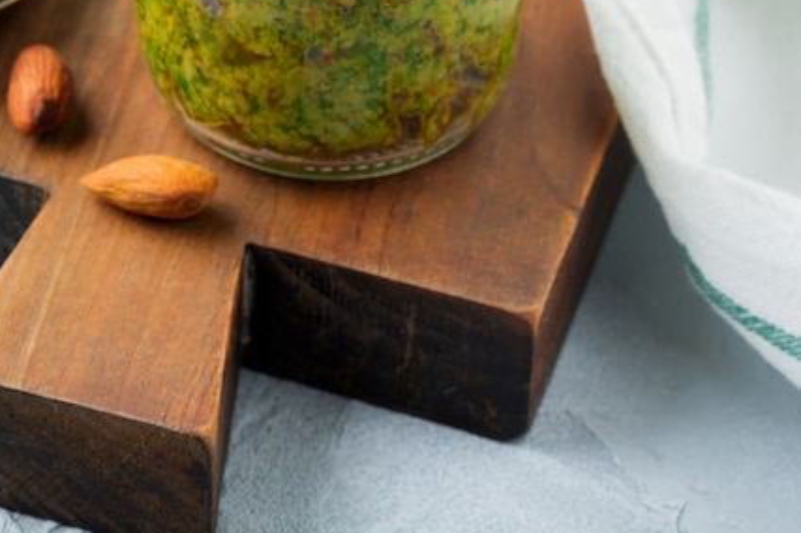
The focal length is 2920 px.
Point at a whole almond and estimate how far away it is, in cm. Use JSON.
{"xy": [154, 186], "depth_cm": 50.5}
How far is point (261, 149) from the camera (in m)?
0.514
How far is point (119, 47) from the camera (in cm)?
54.9
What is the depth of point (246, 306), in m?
0.513
